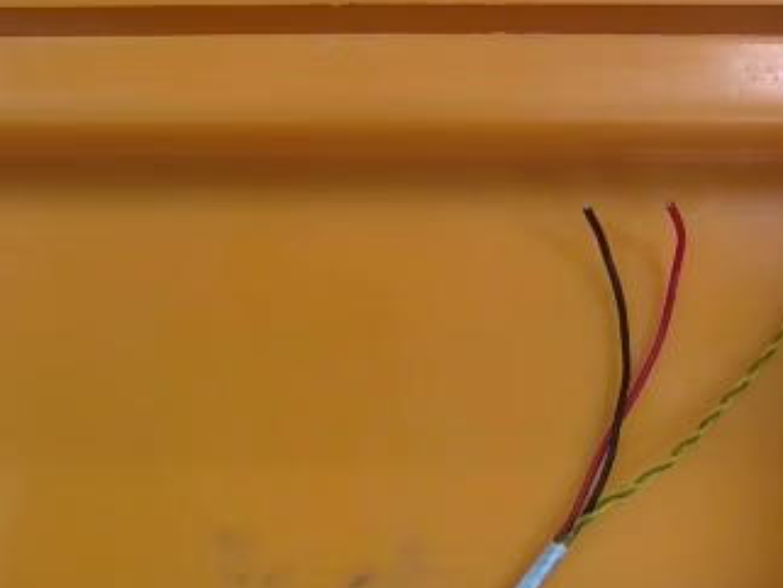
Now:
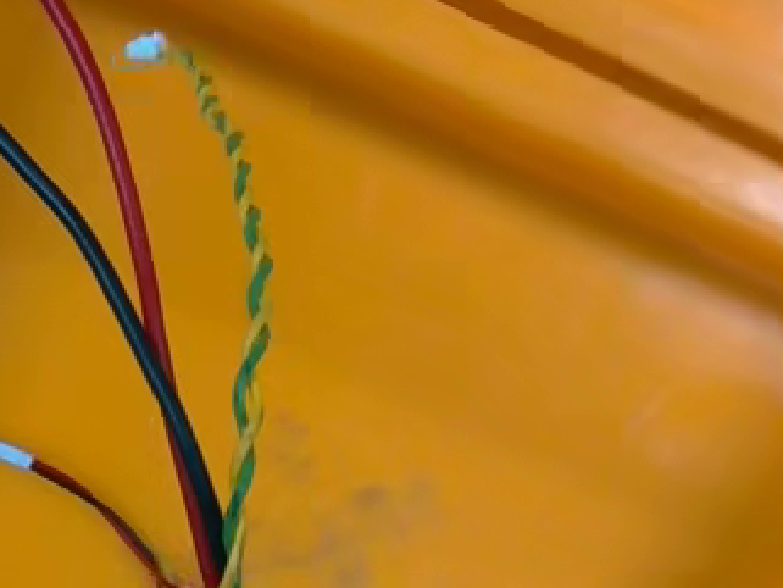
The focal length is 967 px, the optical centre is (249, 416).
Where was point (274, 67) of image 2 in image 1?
[44, 174]
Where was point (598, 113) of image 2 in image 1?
[355, 75]
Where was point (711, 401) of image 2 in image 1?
[699, 318]
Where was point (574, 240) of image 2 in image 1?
[454, 210]
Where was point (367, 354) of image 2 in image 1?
[285, 430]
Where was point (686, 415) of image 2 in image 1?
[678, 346]
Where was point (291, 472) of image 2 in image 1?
[263, 587]
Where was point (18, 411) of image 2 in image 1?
out of view
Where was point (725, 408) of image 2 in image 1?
[721, 319]
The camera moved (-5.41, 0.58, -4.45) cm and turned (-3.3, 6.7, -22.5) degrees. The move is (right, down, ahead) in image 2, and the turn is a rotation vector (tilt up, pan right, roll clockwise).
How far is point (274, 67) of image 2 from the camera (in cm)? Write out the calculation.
In image 1: (44, 174)
Lens distortion: small
With the camera's turn undone = (44, 174) rotated by (3.3, -6.7, 22.5) degrees = (46, 22)
Parallax in x = 46 - 274 = -228 px
Pixels from centre = 46 - 249 = -203 px
Depth = (focal length * move right - pixels from centre * move ahead) / parallax = (967 * (-5.41) - (-203) * (-4.45)) / (-228) = (-5231.47 - 903.35) / (-228) = -6134.82 / (-228) = 26.9 cm
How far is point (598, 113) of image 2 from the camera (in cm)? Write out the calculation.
In image 1: (355, 75)
Lens distortion: small
With the camera's turn undone = (355, 75) rotated by (3.3, -6.7, 22.5) degrees = (379, 63)
Parallax in x = 379 - 598 = -219 px
Pixels from centre = 379 - 249 = 130 px
Depth = (focal length * move right - pixels from centre * move ahead) / parallax = (967 * (-5.41) - 130 * (-4.45)) / (-219) = (-5231.47 - (-578.5)) / (-219) = -4652.97 / (-219) = 21.2 cm
